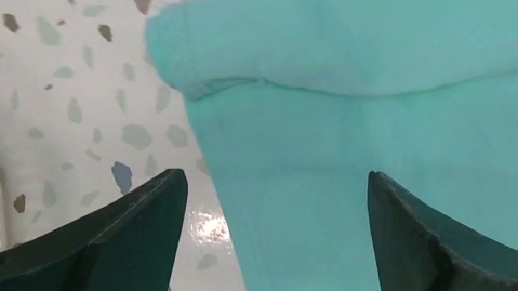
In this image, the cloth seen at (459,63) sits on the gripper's right.
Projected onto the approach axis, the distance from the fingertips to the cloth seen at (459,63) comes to 98 millimeters.
